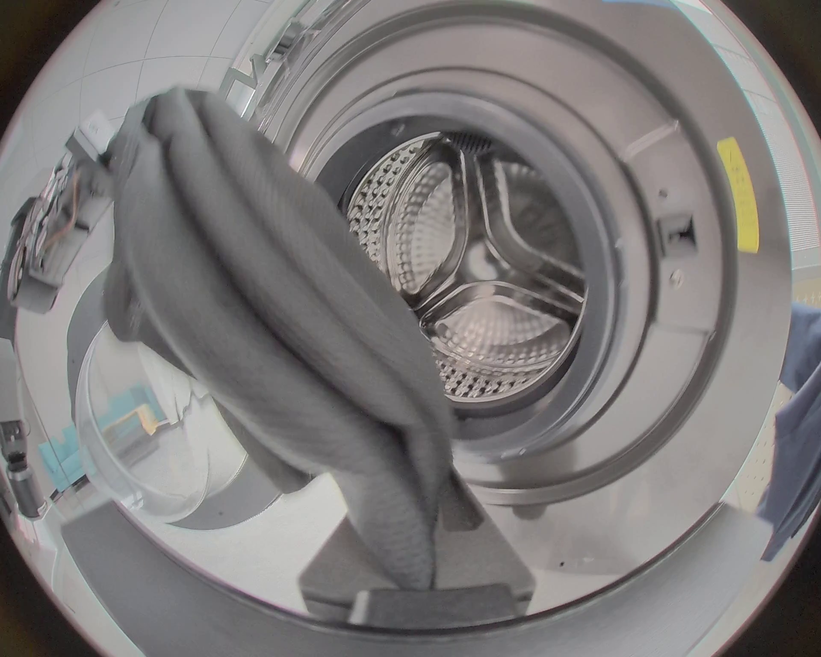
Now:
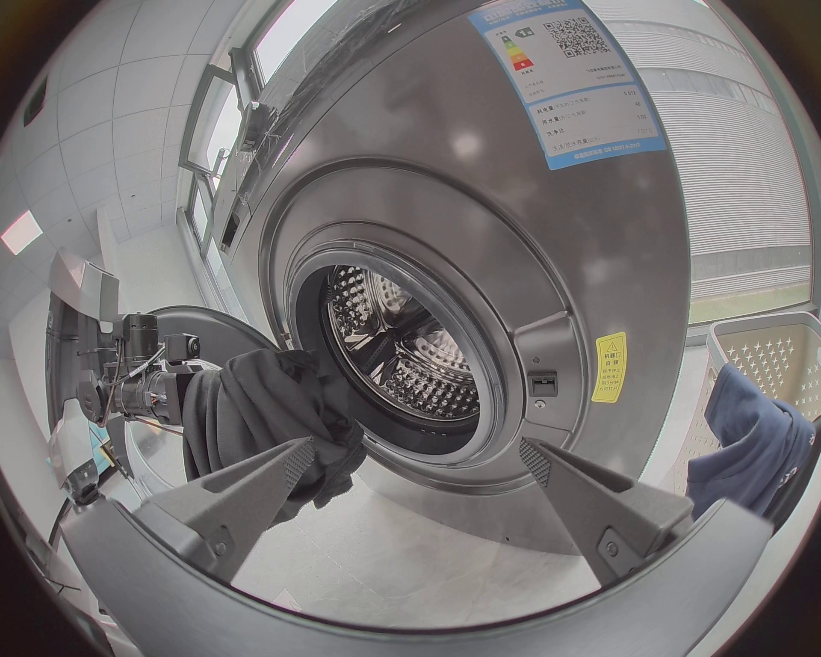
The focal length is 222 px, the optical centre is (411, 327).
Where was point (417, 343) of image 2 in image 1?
[440, 326]
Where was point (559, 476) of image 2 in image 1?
on the gripper
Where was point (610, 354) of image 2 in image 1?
moved
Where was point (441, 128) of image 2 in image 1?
out of view
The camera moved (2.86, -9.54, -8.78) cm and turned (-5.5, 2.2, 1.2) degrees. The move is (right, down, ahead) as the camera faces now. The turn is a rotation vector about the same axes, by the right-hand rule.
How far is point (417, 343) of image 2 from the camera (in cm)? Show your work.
In image 1: (440, 326)
Lens distortion: small
Without the rotation = (440, 326) rotated by (5.5, -2.2, -1.2) degrees = (431, 304)
Shift in y = 304 - 343 = -39 px
Pixels from centre = 304 - 327 = -23 px
Depth = (focal length * move down - pixels from centre * move ahead) / shift = (222 * (-9.54) - (-23) * (-8.78)) / (-39) = (-2117.88 - 201.94) / (-39) = -2319.82 / (-39) = 59.5 cm
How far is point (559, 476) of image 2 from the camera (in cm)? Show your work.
In image 1: it moves with the camera, so can't triangulate
Depth by eye: about 6.3 cm
